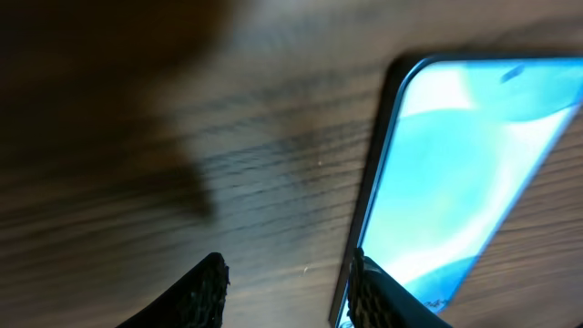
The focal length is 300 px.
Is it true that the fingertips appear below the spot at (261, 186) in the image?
Yes
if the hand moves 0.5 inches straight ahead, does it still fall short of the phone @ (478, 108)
Yes
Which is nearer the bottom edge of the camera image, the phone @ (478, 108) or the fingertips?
The fingertips
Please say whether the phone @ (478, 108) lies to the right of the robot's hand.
Yes
